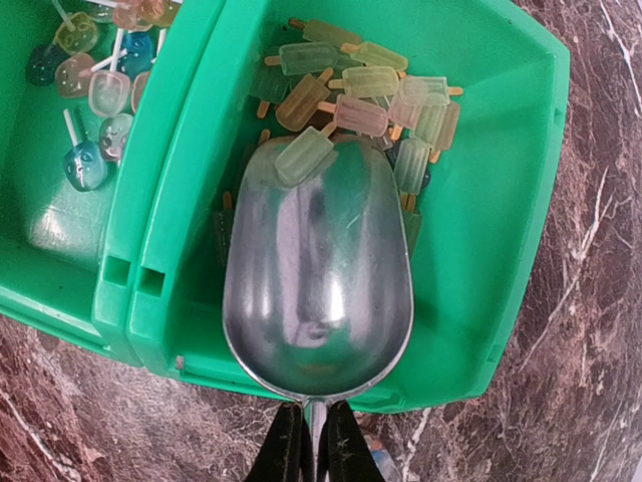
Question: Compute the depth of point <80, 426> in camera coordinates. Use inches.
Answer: 6.5 in

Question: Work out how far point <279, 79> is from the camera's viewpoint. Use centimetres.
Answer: 14.2 cm

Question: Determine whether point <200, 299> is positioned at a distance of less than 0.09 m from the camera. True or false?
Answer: false

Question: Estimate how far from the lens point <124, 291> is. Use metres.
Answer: 0.082 m

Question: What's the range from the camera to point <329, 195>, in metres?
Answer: 0.114 m

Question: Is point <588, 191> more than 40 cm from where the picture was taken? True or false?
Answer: false

